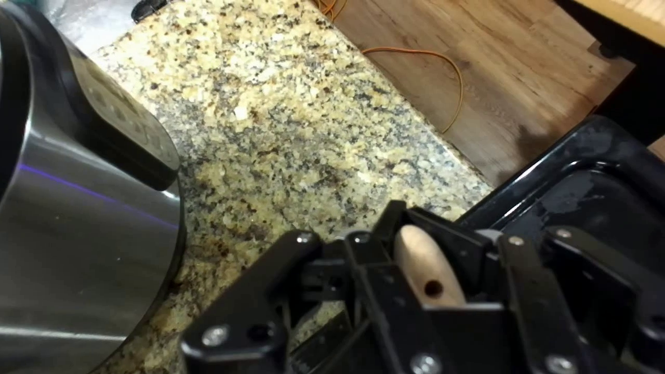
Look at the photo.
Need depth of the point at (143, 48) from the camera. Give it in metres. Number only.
0.418
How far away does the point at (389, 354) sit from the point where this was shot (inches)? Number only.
3.0
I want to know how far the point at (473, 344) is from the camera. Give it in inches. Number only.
3.4
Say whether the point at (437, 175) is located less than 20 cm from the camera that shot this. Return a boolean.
False
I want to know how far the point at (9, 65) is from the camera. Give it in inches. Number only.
6.8
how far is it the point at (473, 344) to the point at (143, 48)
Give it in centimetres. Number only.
45.2
